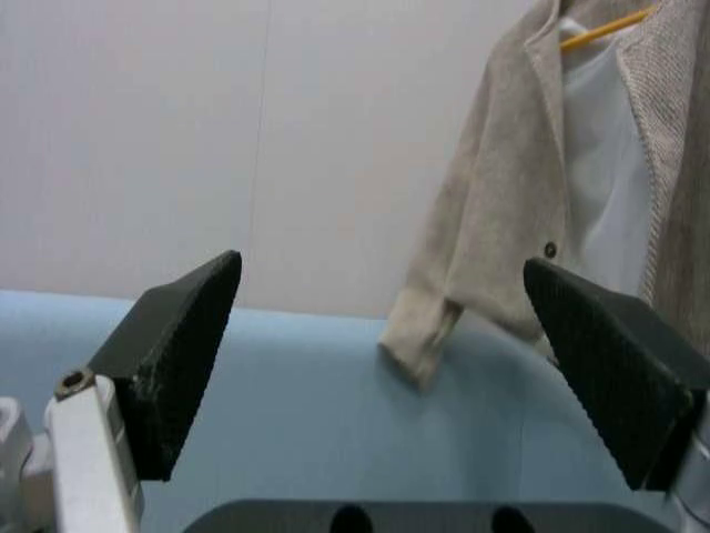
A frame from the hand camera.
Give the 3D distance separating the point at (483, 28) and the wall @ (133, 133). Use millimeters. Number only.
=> 816
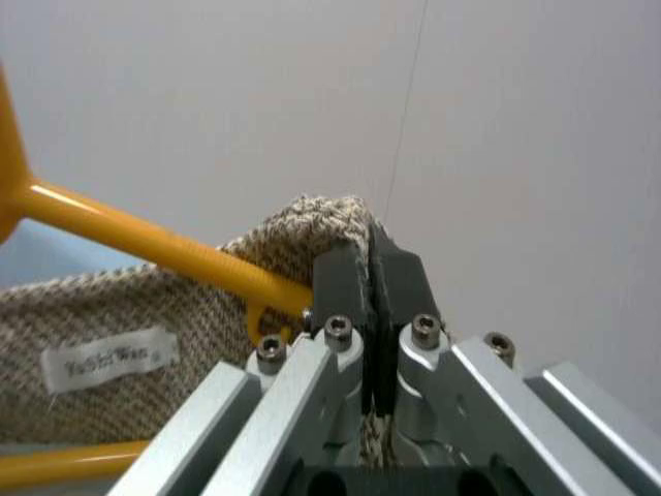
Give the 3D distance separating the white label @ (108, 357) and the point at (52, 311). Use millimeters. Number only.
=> 31
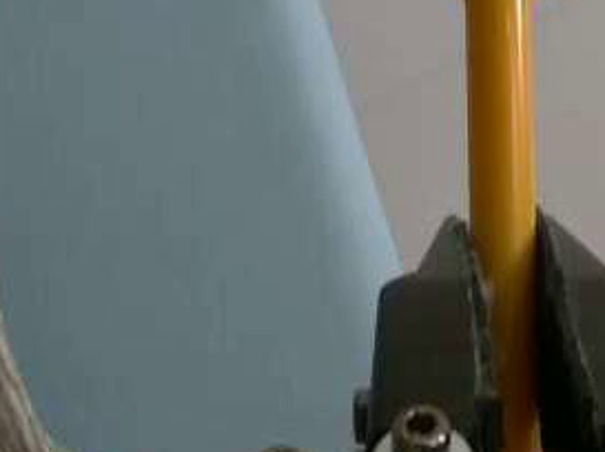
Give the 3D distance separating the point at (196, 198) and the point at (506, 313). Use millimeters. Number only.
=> 472
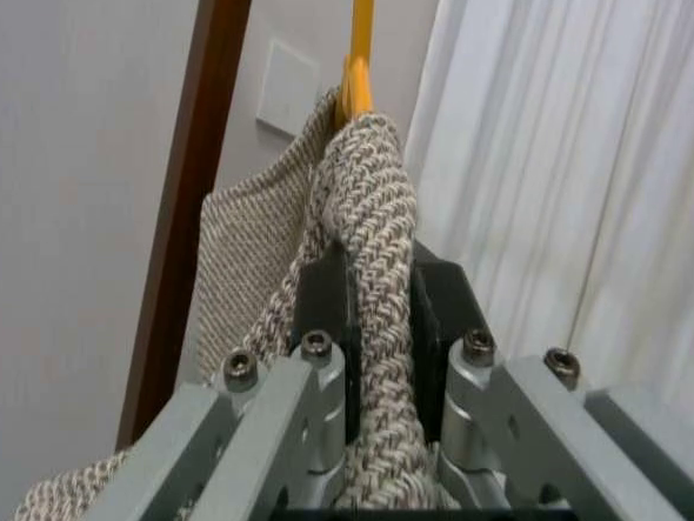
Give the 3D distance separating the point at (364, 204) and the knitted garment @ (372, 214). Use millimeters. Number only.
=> 4
